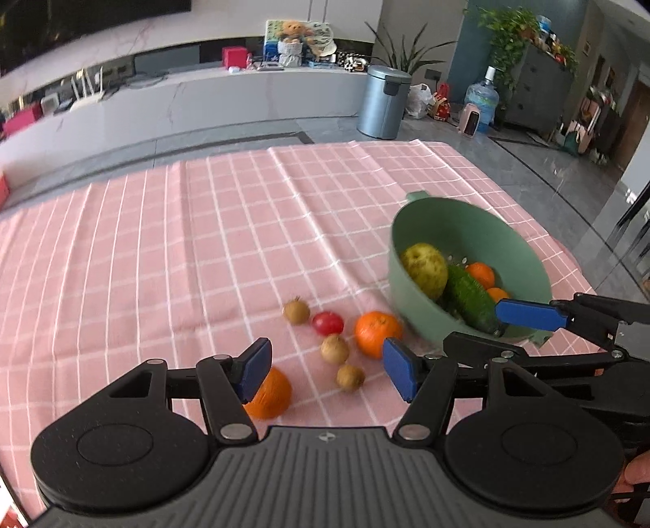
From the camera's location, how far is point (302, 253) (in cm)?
36.2

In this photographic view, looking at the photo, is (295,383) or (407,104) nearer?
(295,383)

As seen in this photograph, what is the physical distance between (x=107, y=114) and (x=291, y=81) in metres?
1.022

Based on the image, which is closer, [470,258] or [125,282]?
[125,282]

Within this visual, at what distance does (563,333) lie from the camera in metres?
0.328

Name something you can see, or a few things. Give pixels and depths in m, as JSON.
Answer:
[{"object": "red tomato", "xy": [328, 323], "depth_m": 0.281}, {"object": "metal bin", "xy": [384, 104], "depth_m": 1.416}, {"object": "green colander", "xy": [479, 228], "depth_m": 0.352}, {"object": "cucumber", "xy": [469, 301], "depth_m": 0.257}, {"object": "cloth", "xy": [203, 244], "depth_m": 0.352}]

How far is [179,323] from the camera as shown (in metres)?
0.276

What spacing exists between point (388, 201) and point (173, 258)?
321 mm

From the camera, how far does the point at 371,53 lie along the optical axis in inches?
65.56

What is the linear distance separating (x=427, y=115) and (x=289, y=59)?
1.163m

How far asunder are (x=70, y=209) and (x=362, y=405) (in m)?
0.526

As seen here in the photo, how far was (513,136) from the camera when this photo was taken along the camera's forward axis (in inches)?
88.61

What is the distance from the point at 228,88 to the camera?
132.3 cm

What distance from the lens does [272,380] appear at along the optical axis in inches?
8.73

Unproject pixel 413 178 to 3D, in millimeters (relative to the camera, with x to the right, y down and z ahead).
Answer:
(158, -169, 519)

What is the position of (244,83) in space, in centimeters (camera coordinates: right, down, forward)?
(-43.4, -99.6, 133.7)

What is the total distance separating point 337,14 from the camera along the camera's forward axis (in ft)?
4.509
